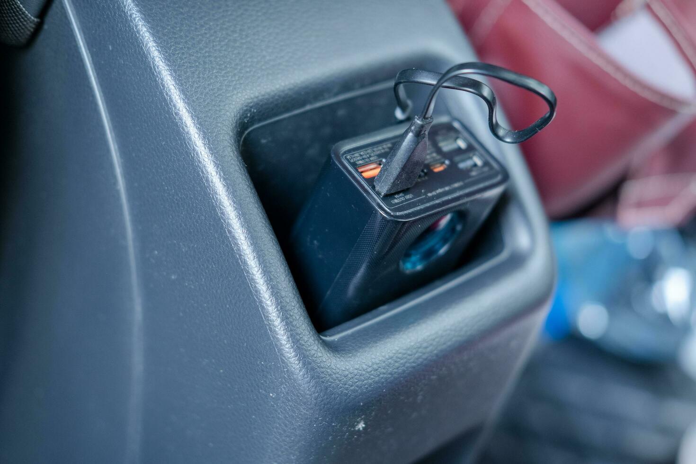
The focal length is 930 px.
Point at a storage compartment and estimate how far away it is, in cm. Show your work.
Pixel: (299, 172)
Endpoints: (260, 124), (464, 270)
Size in pixels = √((464 − 260)² + (270 − 124)²) = 251 px
True size ≈ 13.7 cm
Distance from the camera = focal length × true size ÷ size in pixels = 930 × 13.7 ÷ 251 = 50.8 cm
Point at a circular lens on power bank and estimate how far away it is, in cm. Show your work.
Pixel: (432, 242)
Endpoints: (403, 269), (461, 214)
Size in pixels = √((461 − 403)² + (269 − 214)²) = 80 px
True size ≈ 4.4 cm
Distance from the camera = focal length × true size ÷ size in pixels = 930 × 4.4 ÷ 80 = 51.2 cm
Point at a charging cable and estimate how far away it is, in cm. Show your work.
Pixel: (420, 123)
Endpoints: (374, 180), (530, 77)
Size in pixels = √((530 − 374)² + (180 − 77)²) = 187 px
True size ≈ 8.8 cm
Distance from the camera = focal length × true size ÷ size in pixels = 930 × 8.8 ÷ 187 = 43.8 cm
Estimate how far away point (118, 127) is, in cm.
48.3
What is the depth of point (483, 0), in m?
0.610
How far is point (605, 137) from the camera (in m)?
0.628
